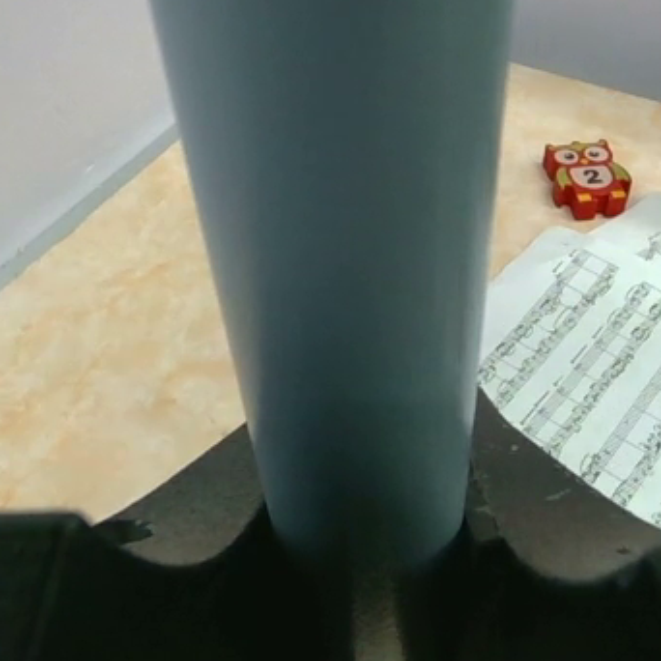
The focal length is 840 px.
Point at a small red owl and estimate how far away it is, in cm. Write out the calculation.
Pixel: (590, 178)
Edge pixels: (553, 184), (628, 174)
Apparent span = sqrt((628 - 553)^2 + (184 - 174)^2) = 76 px
True span ≈ 5.5 cm
Depth = focal length * true span / apparent span = 840 * 5.5 / 76 = 60.8 cm
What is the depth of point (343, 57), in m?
0.04
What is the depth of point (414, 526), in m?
0.07
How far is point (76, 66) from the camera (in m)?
0.61
